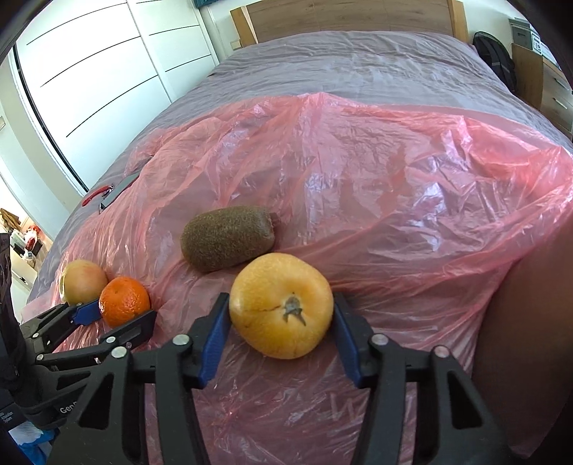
If the camera's near clipping plane were pushed steadily outward, which of the kiwi or the yellow fruit at (280, 307) would get clipped first?
[a] the kiwi
[b] the yellow fruit
=> b
If a ripple spread out evenly in all directions from the camera, which object would it pass second, the kiwi or the yellow fruit at (280, 307)?
[a] the kiwi
[b] the yellow fruit
=> a
